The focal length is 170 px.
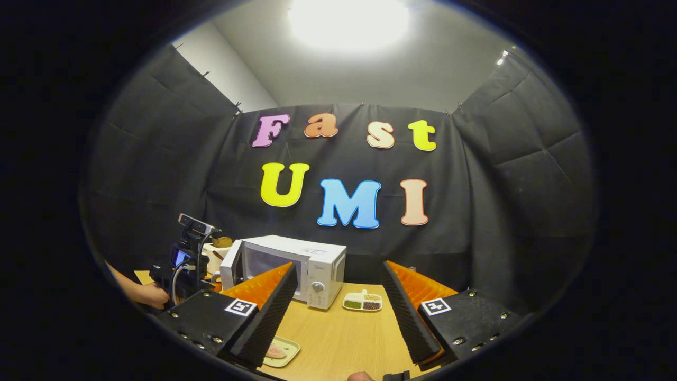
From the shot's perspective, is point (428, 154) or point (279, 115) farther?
point (279, 115)

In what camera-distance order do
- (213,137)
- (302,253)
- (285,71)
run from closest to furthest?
(302,253) < (213,137) < (285,71)

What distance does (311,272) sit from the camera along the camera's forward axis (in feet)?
1.60

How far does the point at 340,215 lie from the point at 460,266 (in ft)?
2.58

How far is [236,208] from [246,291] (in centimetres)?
112.0

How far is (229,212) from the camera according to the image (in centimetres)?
99.7

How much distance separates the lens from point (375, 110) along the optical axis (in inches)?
42.75

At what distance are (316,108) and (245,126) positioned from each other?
2.135ft

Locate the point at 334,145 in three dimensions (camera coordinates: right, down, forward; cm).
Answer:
(-3.3, -36.0, 104.3)

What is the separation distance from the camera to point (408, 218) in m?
0.87

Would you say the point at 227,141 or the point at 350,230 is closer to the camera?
the point at 350,230

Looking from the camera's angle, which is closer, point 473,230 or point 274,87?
point 473,230

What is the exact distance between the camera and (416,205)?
0.88 meters

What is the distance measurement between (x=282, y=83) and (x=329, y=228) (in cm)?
260.3

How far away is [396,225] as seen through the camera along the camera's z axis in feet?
2.88

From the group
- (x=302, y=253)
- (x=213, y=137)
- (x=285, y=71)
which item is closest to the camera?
(x=302, y=253)

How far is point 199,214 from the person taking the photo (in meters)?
0.93

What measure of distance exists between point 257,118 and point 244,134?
19.0 cm

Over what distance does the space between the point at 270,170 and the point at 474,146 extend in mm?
1304

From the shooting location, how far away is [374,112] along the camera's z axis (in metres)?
1.08

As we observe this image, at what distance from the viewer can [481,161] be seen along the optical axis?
673 millimetres

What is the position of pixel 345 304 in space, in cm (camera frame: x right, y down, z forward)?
(2.2, 47.2, 51.3)

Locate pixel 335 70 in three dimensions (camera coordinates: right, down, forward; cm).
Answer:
(-5.8, -197.6, 176.7)
